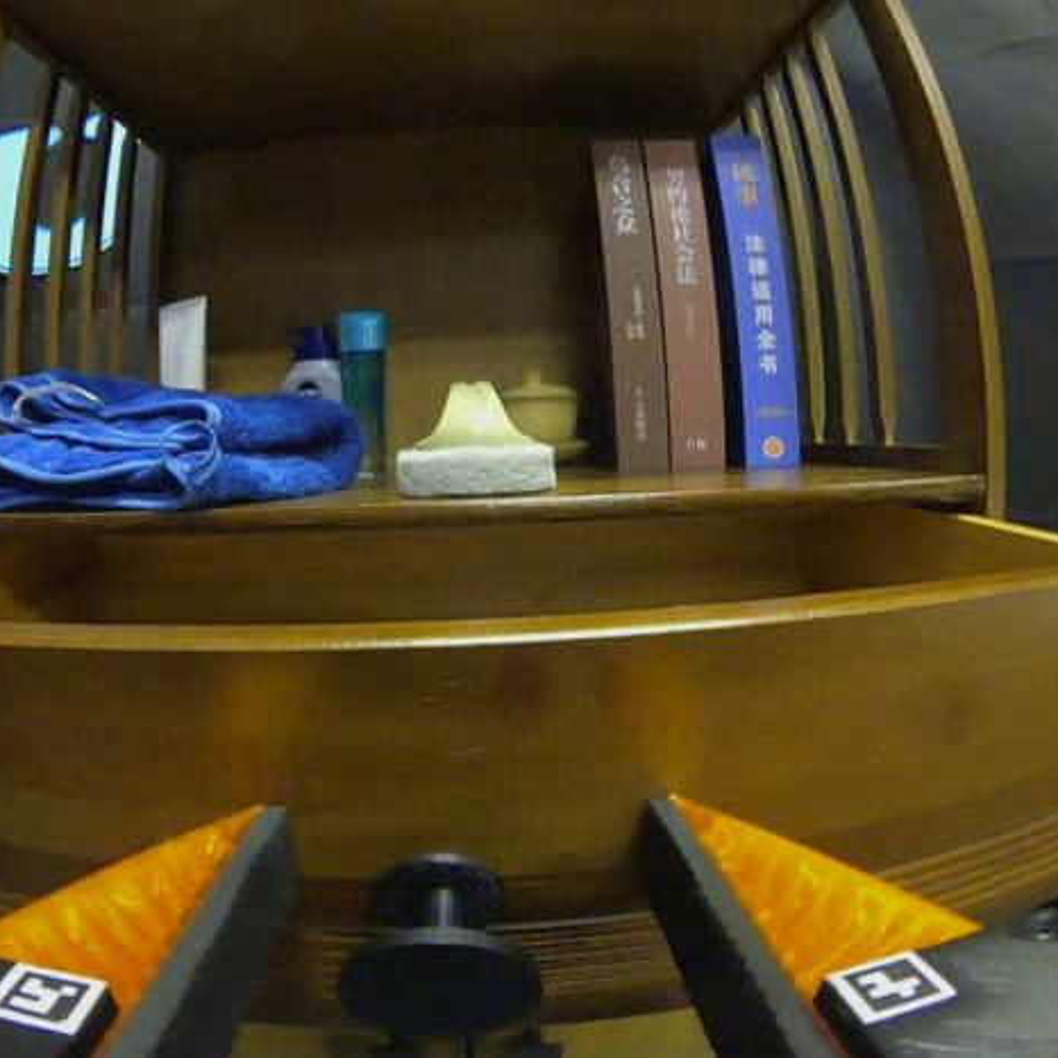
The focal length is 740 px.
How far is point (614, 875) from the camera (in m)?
0.14
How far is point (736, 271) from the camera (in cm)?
45.4
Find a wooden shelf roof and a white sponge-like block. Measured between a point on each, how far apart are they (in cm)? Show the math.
Wooden shelf roof: pixel (430, 14), depth ≈ 40.5 cm
White sponge-like block: pixel (475, 477), depth ≈ 32.4 cm
Gap across the image ≈ 38.6 cm
Depth gap = 40.5 - 32.4 = 8.1 cm
Distance = √(gap across the image² + depth gap²) = √(38.6² + 8.1²) = 39.4 cm
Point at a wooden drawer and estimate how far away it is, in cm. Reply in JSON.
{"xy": [450, 707], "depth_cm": 13.8}
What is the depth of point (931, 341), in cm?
86.6
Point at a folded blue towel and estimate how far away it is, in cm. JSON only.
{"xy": [141, 443], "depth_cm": 31.6}
